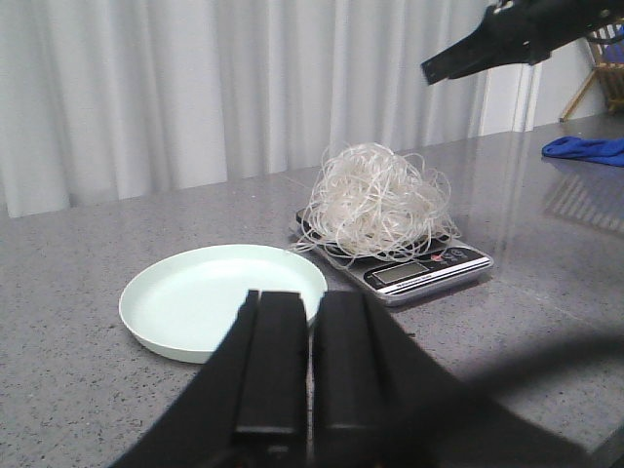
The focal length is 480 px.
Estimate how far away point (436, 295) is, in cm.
46.7
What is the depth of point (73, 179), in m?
0.722
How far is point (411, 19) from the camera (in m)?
0.933
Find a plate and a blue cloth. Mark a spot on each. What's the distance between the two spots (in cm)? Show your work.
Plate: pixel (219, 303), depth ~ 44.9 cm
Blue cloth: pixel (585, 148), depth ~ 96.3 cm
Difference in the image plane ~ 66.6 cm
Depth difference = 96.3 - 44.9 = 51.4 cm
Distance = sqrt(difference in the image plane**2 + depth difference**2) = sqrt(66.6**2 + 51.4**2) = 84.1 cm
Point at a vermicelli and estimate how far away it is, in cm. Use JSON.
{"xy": [375, 205], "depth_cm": 49.1}
